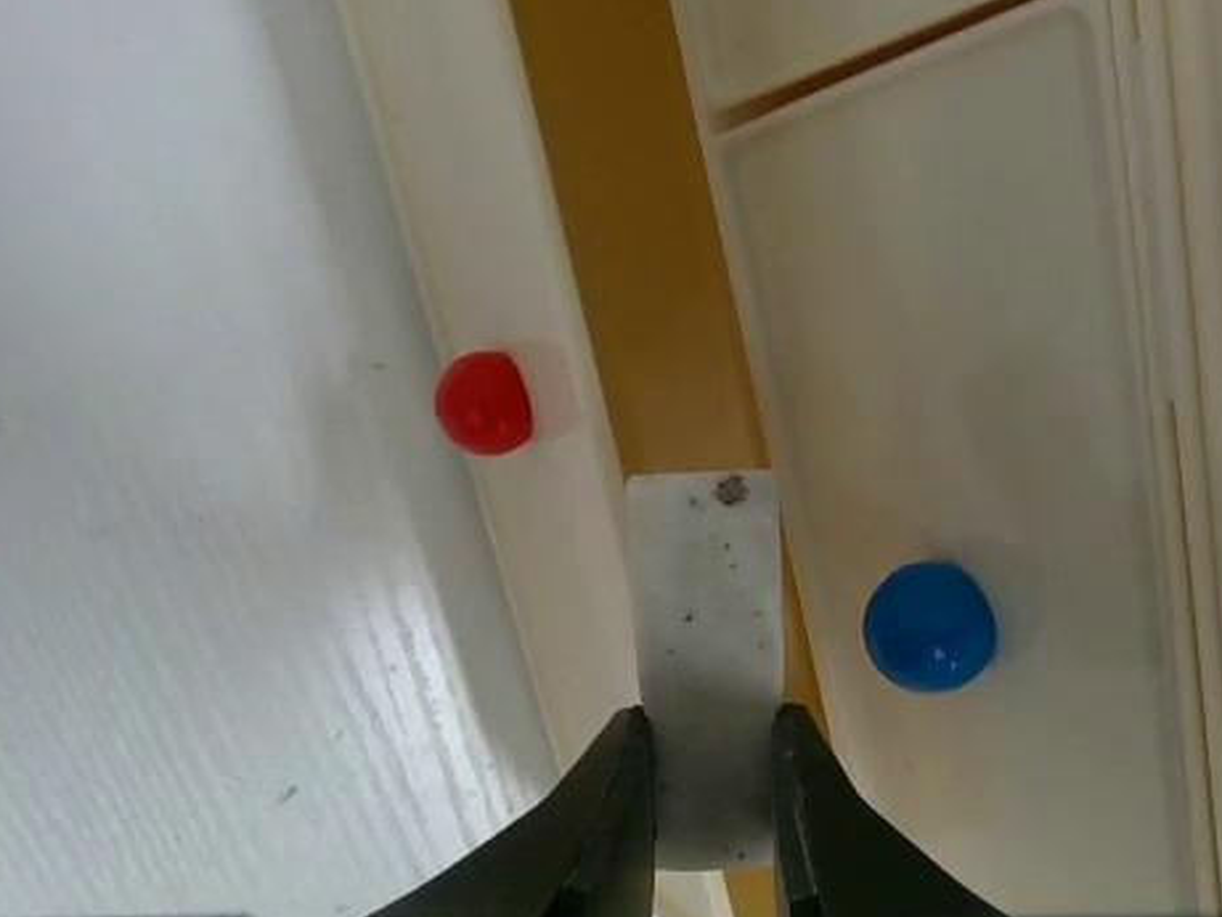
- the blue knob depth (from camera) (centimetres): 14.7
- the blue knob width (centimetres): 1.9
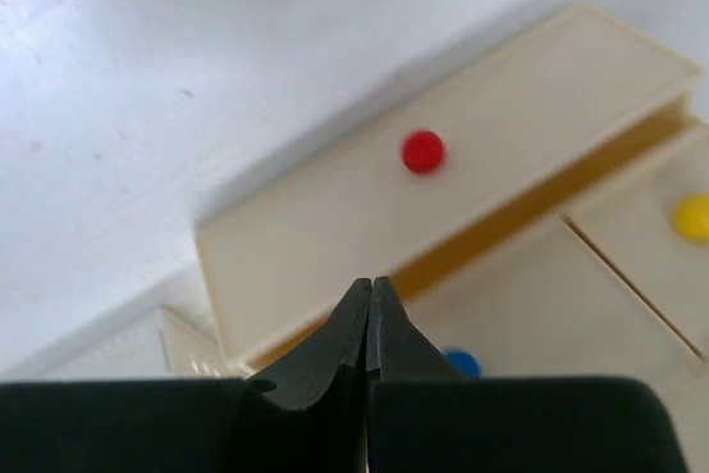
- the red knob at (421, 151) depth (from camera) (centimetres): 21.2
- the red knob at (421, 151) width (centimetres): 1.8
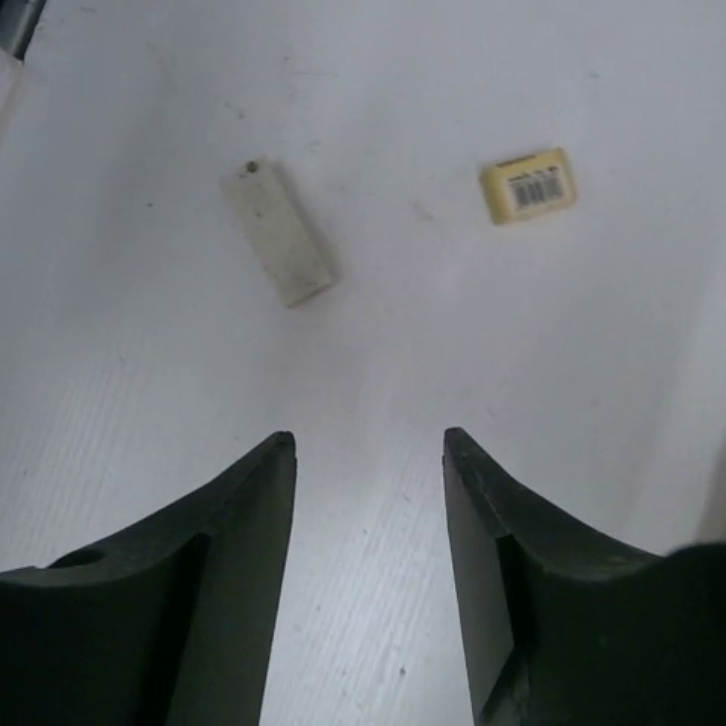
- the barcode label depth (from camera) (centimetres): 23.4
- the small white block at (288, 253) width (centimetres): 2.1
